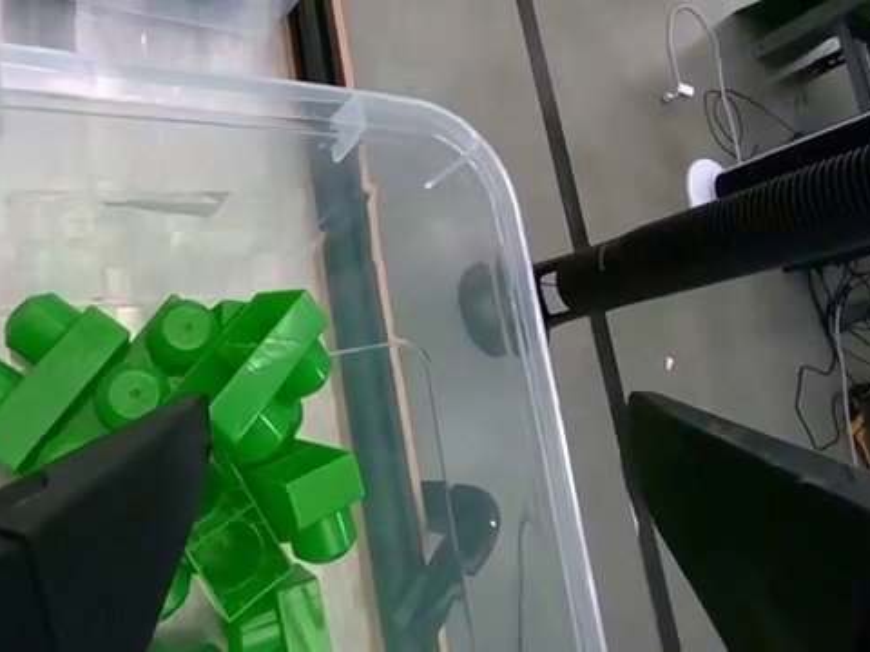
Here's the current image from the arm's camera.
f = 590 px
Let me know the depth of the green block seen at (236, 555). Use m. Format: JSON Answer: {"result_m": 0.227}
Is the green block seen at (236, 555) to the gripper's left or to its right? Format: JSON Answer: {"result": "left"}
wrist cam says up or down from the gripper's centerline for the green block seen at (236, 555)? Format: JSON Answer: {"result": "down"}
